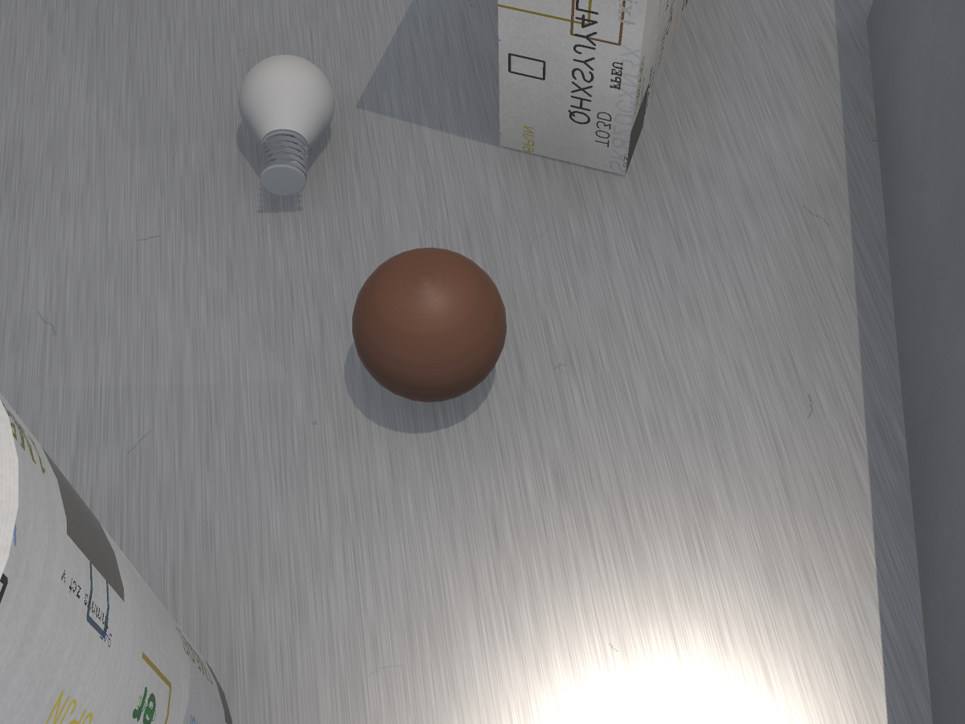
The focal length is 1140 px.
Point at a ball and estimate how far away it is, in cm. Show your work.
Pixel: (429, 324)
Endpoints: (352, 324), (506, 324)
Size in the image = 506 - 352 = 154 px
Physical size ~ 3.3 cm
Distance from the camera = focal length * physical size / size in the image = 1140 * 3.3 / 154 = 24.4 cm
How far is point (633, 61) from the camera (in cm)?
26.5
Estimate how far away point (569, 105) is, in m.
0.284
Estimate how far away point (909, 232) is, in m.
0.268
